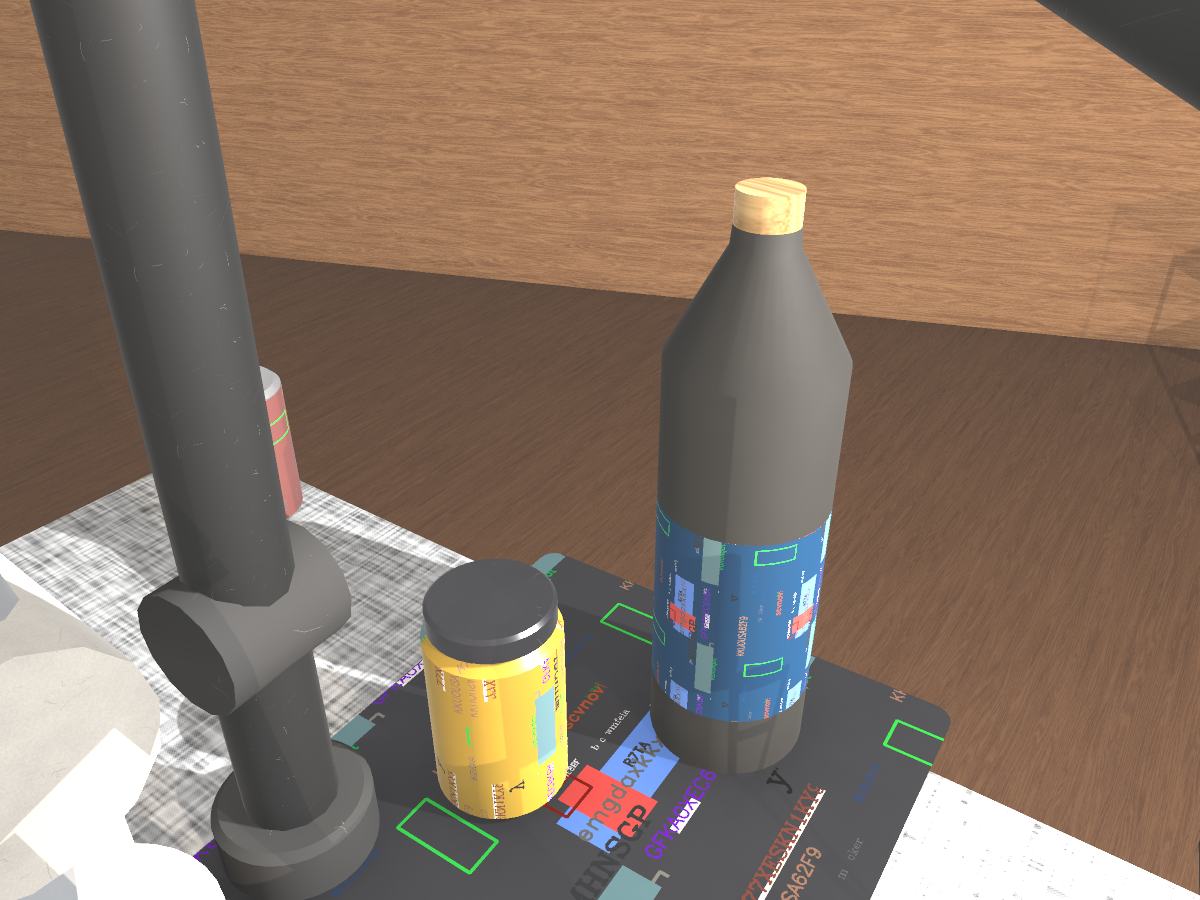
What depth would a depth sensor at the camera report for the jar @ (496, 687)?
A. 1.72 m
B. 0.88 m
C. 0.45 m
C
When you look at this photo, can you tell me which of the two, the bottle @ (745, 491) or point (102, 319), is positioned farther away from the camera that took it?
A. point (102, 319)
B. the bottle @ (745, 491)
A
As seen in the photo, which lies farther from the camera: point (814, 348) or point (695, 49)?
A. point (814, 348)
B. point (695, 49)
B
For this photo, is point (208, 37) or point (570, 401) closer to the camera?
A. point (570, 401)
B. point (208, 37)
A
